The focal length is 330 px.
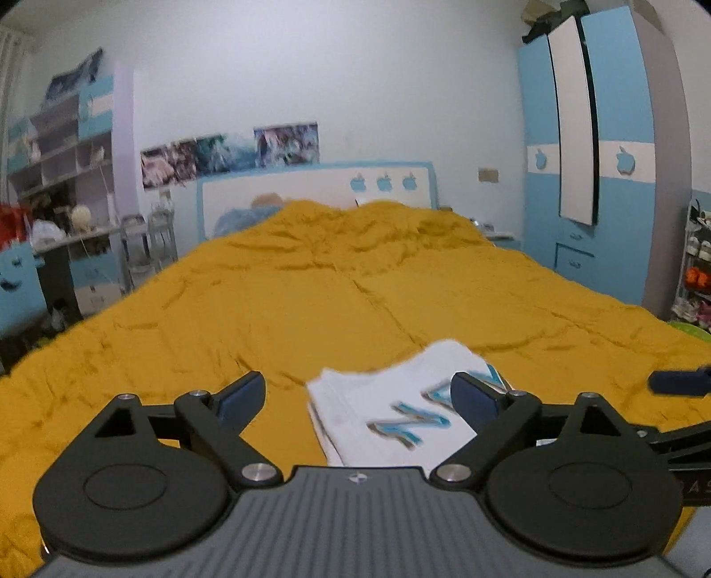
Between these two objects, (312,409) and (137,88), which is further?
(137,88)

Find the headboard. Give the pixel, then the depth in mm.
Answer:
(311, 187), 2016 mm

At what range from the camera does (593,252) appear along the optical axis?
1591 millimetres

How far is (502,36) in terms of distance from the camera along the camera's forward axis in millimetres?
1786

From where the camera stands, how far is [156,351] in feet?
1.920

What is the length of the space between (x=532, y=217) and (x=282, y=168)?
1.826m

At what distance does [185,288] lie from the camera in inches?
39.05

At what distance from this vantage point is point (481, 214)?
2.258 meters

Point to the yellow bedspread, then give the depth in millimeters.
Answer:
[311, 289], 968 millimeters

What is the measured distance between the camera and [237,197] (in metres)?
1.975

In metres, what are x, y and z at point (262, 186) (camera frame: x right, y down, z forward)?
(-0.605, -0.709, 1.979)

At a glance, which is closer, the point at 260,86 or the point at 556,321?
the point at 556,321

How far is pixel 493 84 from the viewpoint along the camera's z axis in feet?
6.361

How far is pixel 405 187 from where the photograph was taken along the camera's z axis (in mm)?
2081

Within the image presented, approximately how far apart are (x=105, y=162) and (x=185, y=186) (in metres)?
0.636

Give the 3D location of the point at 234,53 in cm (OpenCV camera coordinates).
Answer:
(-83.8, -165.8, 169.0)

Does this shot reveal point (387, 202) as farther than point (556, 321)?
Yes

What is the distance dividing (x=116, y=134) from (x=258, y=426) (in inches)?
87.29

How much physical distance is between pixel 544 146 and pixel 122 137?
2.910 metres
